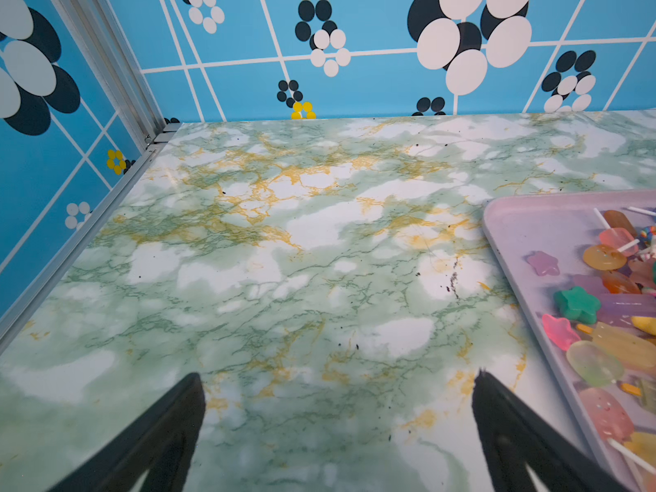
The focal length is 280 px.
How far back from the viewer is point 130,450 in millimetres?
74

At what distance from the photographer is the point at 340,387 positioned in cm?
17.1

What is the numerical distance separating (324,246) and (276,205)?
0.071 meters

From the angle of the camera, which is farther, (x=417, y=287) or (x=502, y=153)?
(x=502, y=153)

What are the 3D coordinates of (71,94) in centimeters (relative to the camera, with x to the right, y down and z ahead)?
(-28.9, -16.0, 30.6)

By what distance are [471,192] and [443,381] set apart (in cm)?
18.3

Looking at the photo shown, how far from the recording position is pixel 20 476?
0.154 meters

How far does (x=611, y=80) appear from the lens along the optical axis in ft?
1.254

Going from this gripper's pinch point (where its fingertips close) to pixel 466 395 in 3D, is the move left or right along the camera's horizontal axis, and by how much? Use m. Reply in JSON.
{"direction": "right", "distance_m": 0.080}

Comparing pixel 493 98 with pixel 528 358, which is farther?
pixel 493 98

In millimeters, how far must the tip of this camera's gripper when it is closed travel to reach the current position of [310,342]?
93

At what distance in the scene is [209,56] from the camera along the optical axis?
36.4cm

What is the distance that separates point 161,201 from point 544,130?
0.466 metres

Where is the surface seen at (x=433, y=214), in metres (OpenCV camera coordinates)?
(0.100, -0.029, 0.259)

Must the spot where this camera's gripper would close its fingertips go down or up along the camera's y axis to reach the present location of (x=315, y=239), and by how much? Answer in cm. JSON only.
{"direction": "up", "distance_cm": 5.2}

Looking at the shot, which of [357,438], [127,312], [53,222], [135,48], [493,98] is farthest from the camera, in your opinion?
[493,98]

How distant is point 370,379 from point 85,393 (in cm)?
17.7

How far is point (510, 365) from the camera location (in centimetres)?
17.4

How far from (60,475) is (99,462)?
0.138 m

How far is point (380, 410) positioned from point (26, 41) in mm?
435

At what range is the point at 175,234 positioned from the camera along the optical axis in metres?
0.257

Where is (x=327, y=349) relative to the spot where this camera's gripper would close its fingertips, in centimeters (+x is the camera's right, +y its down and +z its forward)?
(-0.2, 1.8, 8.8)

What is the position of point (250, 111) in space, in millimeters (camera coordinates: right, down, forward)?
(-118, -192, 411)

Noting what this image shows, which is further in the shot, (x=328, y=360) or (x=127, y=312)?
(x=127, y=312)

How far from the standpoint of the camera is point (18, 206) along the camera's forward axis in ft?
0.854

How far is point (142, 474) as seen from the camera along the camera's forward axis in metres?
0.079

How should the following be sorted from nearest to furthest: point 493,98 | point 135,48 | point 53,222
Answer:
point 53,222, point 135,48, point 493,98
